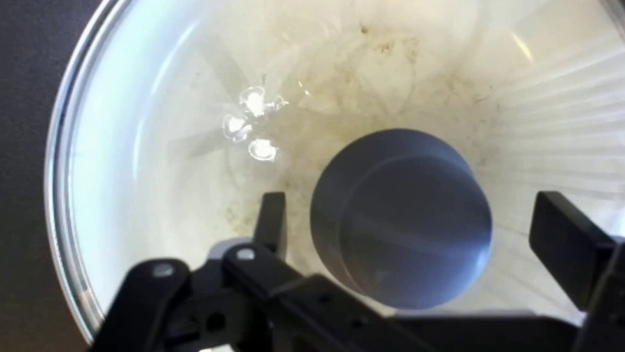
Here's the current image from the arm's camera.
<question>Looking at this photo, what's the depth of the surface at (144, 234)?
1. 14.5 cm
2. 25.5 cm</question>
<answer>2</answer>
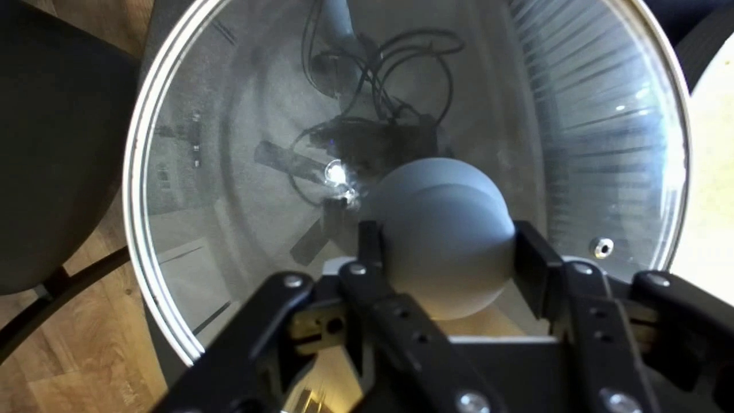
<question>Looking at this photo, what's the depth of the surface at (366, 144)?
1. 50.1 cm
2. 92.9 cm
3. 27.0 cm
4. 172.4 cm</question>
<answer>3</answer>
